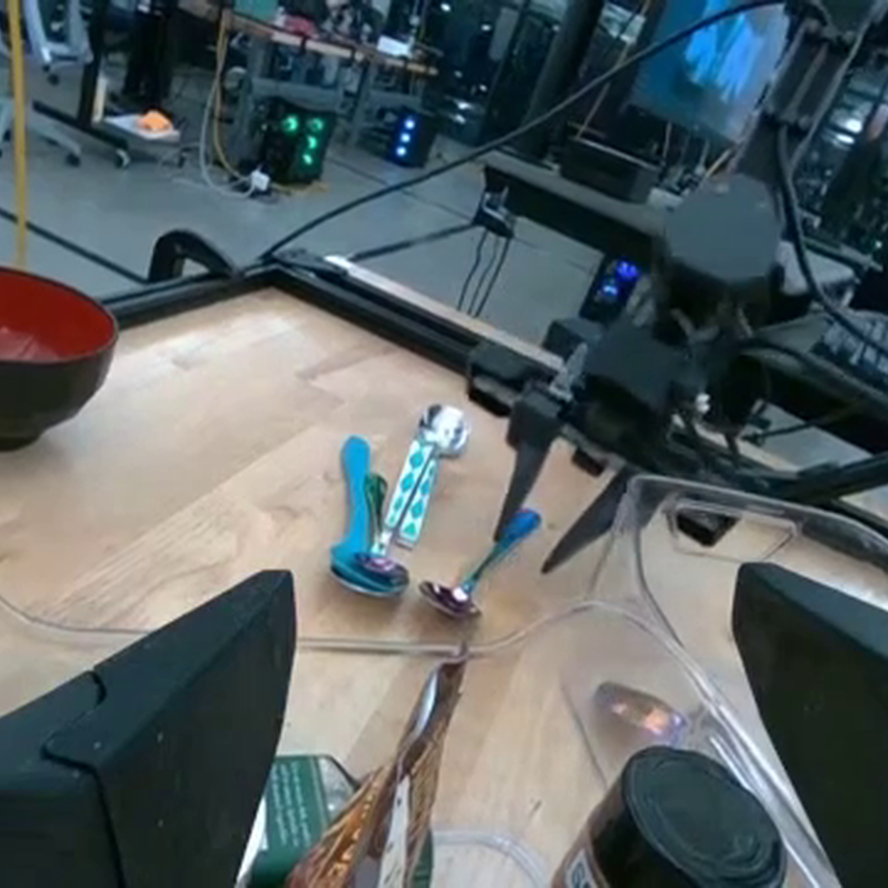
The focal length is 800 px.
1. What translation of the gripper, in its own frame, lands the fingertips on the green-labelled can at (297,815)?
5.1 cm to the left, then 12.4 cm down, then 8.6 cm forward
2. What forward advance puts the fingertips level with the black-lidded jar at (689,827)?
5.7 cm
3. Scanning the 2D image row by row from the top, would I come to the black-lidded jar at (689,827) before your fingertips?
no
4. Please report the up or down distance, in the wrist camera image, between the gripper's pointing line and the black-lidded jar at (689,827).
9.9 cm down
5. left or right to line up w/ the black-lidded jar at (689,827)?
right
